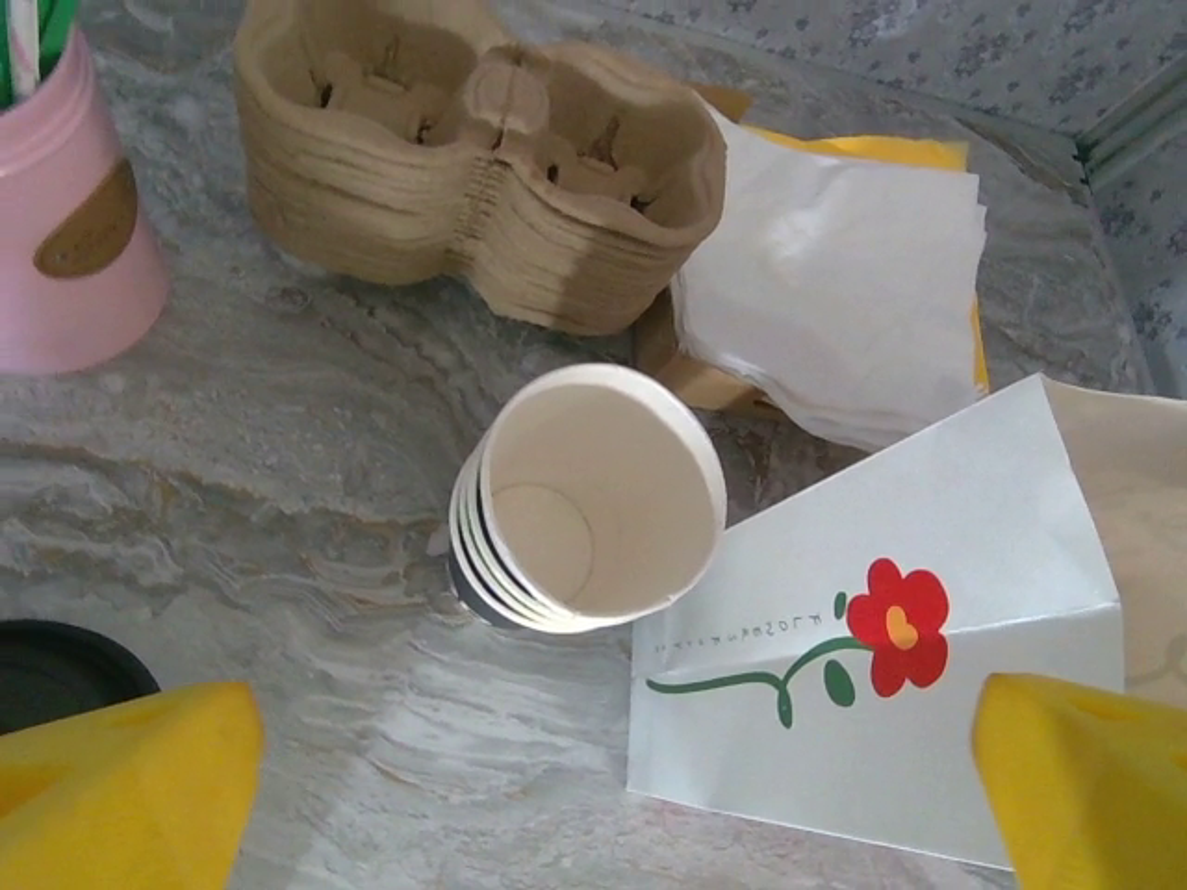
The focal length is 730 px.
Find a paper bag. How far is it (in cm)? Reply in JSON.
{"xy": [805, 690], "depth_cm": 24.3}
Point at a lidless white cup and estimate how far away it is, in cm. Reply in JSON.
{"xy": [599, 471], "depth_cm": 31.9}
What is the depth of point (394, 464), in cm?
38.3
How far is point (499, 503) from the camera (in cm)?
33.7
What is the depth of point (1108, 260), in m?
0.660
